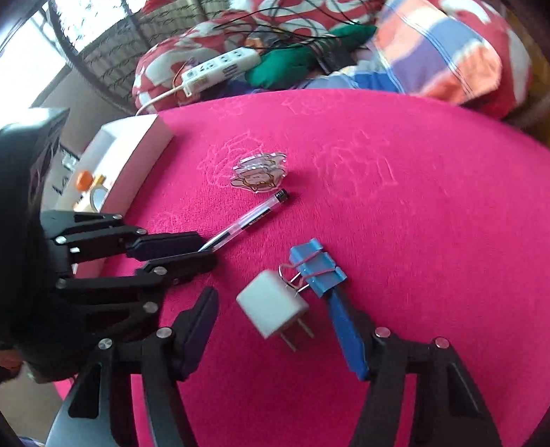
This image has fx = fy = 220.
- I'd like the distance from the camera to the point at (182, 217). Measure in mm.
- 187 millimeters.
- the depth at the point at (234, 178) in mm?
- 157 millimeters.
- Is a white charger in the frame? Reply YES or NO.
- YES.
